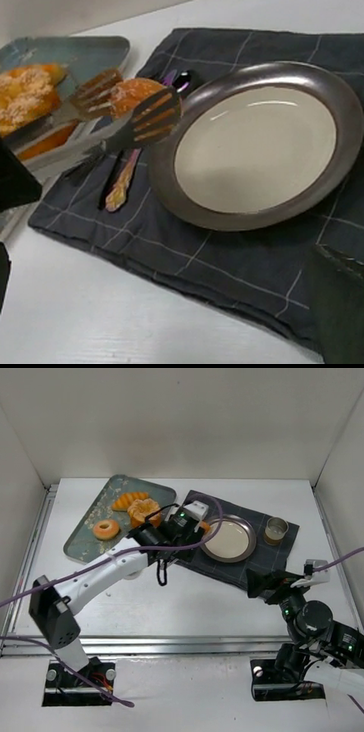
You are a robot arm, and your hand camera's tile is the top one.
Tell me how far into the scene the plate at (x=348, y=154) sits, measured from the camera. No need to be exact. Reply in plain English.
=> Along the camera's viewing axis, the plate at (x=348, y=154) is 44 cm out.
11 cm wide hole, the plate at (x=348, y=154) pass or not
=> No
